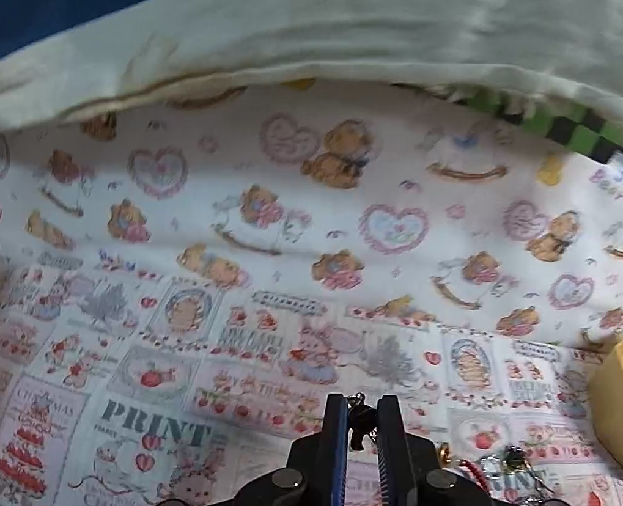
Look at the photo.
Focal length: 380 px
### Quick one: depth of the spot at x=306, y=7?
About 3.3 inches.

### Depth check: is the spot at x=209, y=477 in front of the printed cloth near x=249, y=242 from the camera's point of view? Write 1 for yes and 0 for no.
1

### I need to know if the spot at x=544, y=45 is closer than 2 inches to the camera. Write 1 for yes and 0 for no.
0

